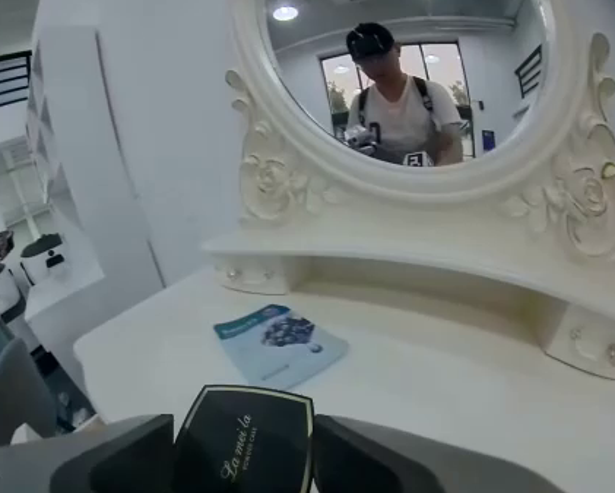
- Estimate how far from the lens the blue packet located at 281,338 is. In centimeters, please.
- 24.9 centimeters
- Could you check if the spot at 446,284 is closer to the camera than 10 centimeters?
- No
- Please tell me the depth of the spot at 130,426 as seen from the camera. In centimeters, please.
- 4.3 centimeters
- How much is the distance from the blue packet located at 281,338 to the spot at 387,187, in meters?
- 0.267 meters
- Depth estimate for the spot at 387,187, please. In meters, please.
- 0.347 meters
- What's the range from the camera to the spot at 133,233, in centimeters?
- 76.3 centimeters
